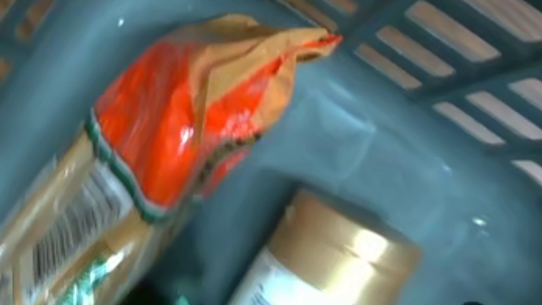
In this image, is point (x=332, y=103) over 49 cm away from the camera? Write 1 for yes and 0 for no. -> 0
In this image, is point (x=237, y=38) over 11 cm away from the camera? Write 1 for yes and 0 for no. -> 1
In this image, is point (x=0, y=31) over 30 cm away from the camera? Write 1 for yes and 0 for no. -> 0
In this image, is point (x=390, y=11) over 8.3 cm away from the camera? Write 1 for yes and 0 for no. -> 1
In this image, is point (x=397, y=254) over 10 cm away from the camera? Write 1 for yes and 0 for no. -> 1
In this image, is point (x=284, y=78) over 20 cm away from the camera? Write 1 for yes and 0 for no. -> 0
